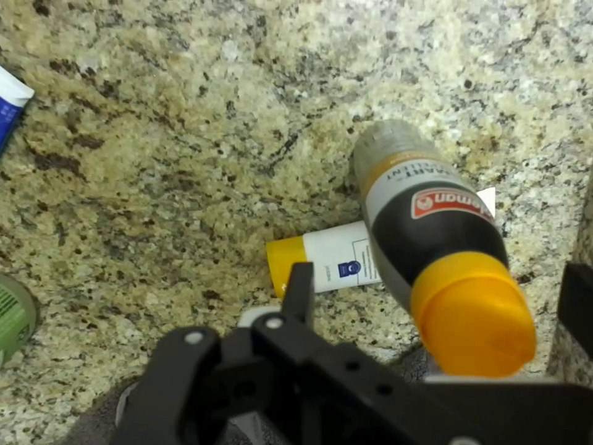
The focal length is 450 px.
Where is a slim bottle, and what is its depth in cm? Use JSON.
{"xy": [439, 254], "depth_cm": 14.5}
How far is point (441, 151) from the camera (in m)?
0.303
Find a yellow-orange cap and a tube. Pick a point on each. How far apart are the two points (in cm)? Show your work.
Yellow-orange cap: pixel (469, 309), depth ≈ 12.7 cm
Tube: pixel (338, 249), depth ≈ 29.9 cm
Difference in the image plane ≈ 4.4 cm
Depth difference = 29.9 - 12.7 = 17.2 cm
Total distance = sqrt(difference in the image plane^2 + depth difference^2) = sqrt(4.4^2 + 17.2^2) = 17.8 cm
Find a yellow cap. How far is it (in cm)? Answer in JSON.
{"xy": [285, 252], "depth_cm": 29.8}
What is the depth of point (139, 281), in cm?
33.0
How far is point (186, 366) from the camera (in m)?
0.097
